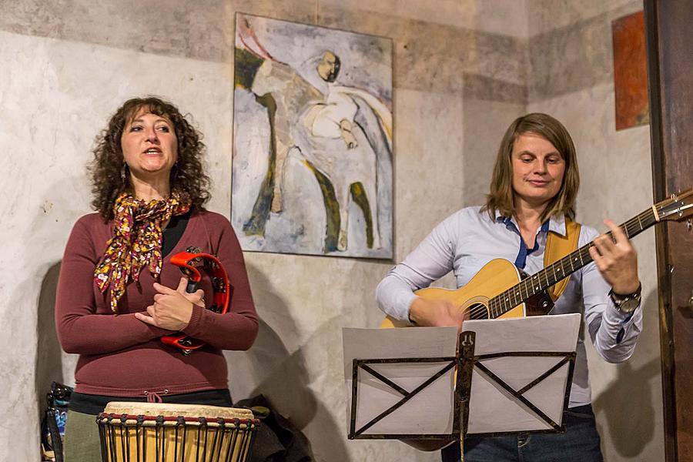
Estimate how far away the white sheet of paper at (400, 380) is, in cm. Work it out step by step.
Edge pixels: (345, 382), (453, 382)
True size: about 28.9 cm
Size in the image = 453 - 345 = 108 px
Focal length: about 890 px
Distance from the camera = focal length * true size / size in the image = 890 * 28.9 / 108 = 238.2 cm
